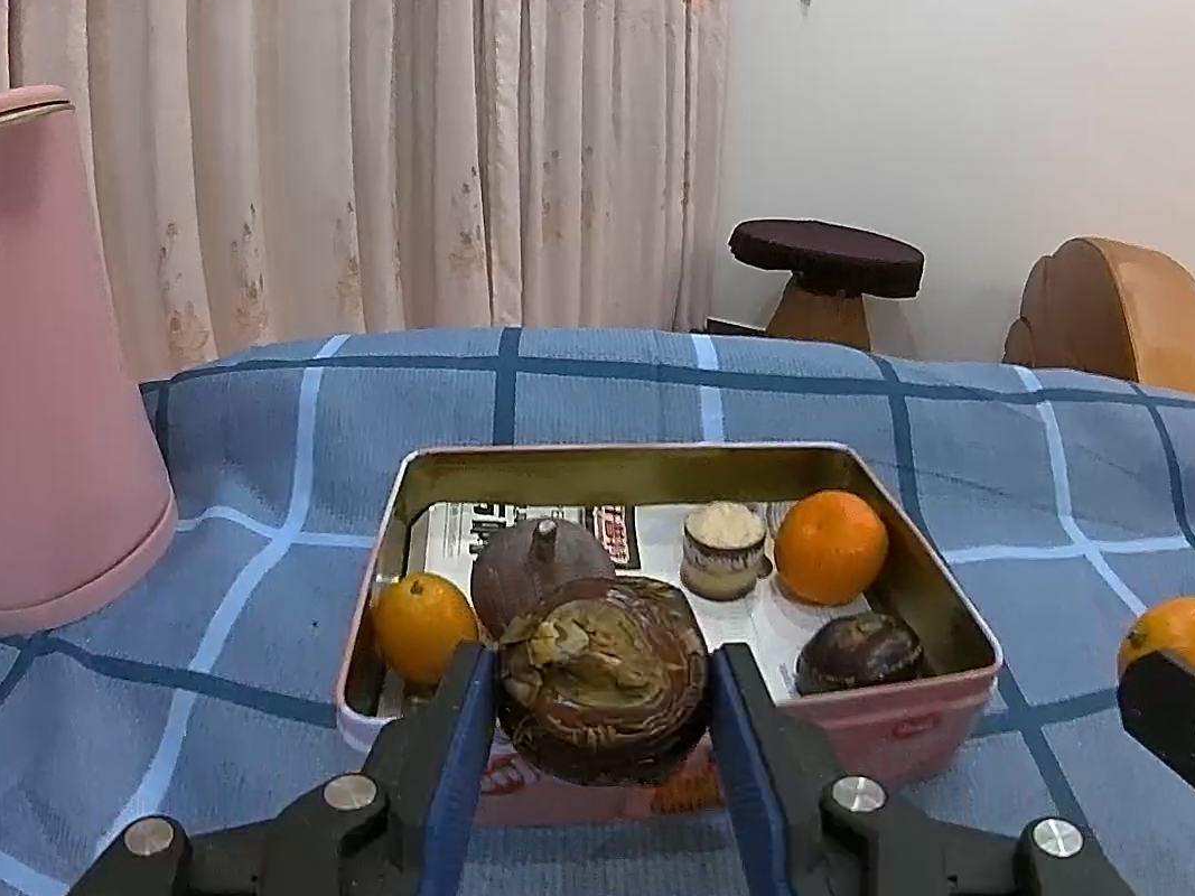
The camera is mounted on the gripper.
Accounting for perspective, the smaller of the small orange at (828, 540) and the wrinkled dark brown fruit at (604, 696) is the wrinkled dark brown fruit.
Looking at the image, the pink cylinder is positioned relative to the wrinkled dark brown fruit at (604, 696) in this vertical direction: up.
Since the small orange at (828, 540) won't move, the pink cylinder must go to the right in the image to meet it.
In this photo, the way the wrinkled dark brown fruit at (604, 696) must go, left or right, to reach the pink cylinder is left.
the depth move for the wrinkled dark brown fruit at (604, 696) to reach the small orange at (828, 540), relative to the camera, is farther
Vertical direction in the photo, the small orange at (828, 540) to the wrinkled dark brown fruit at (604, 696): down.
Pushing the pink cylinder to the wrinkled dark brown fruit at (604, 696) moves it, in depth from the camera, closer
